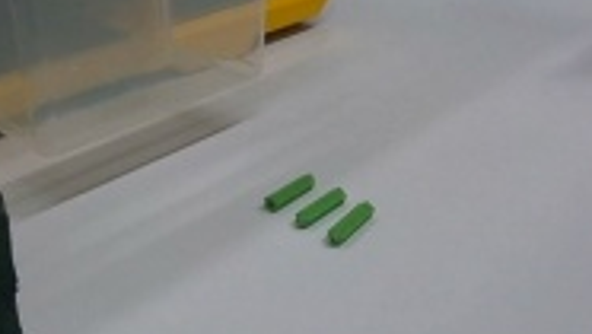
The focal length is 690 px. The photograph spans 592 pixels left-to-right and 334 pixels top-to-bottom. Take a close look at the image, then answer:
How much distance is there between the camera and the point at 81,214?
0.256m

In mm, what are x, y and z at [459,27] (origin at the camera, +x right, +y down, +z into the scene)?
(108, -92, 463)

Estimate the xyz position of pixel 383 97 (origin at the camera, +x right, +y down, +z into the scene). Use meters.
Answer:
(0.045, -0.036, 0.359)

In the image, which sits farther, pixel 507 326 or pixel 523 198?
pixel 523 198

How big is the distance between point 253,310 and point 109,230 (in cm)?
6.7

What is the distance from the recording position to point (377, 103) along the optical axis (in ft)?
1.160

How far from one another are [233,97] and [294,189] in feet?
0.322

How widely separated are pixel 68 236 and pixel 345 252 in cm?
9.8

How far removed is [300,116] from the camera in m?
0.336

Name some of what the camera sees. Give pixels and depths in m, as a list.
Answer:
- sticks [323,208]: 0.260 m

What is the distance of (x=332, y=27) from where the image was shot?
456 millimetres

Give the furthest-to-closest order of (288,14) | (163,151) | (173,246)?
(288,14)
(163,151)
(173,246)

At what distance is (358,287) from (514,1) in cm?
36.6

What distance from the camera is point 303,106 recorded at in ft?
1.135

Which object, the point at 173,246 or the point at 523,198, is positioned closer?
the point at 173,246

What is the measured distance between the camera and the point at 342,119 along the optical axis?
13.19 inches

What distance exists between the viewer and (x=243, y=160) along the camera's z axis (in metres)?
0.296

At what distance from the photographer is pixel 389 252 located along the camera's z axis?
0.242m
